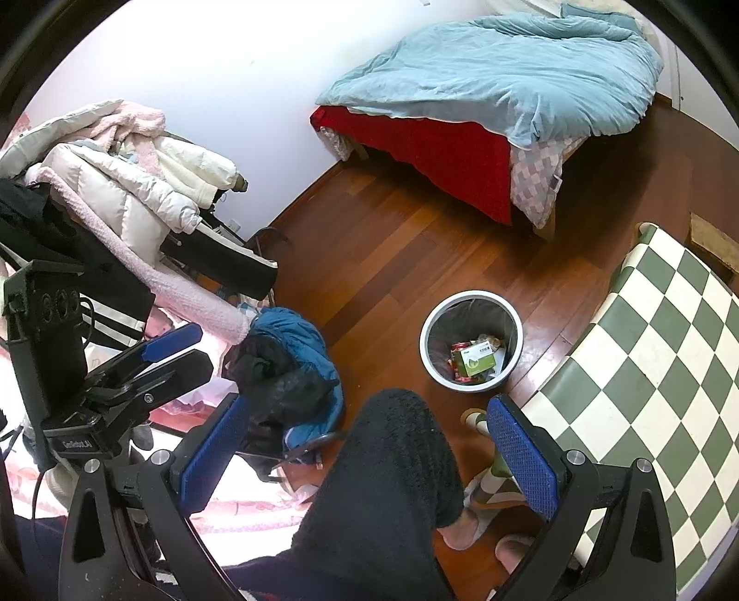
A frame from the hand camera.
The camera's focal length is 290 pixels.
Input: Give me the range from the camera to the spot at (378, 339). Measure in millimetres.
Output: 1089
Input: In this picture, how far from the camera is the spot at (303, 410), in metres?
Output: 0.829
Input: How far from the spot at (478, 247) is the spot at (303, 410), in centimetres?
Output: 87.5
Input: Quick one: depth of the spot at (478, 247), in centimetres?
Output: 104.6
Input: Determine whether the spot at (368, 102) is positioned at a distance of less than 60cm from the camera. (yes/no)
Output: No
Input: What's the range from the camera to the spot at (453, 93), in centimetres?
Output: 62.8
